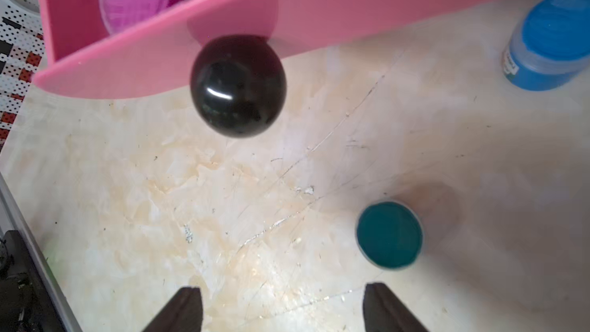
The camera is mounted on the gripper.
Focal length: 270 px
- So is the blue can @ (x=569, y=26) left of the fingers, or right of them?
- Hmm, right.
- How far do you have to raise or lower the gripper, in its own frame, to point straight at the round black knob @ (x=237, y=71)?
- It's 73 mm up in the gripper's frame.
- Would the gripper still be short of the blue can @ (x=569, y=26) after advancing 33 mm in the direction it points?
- Yep
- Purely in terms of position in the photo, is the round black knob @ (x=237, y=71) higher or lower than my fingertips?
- In the photo, the round black knob @ (x=237, y=71) appears higher than the fingertips.
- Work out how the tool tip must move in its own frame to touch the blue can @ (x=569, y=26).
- The gripper should go 126 mm right, 82 mm up and 66 mm forward.
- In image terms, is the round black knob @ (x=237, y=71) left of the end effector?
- Yep
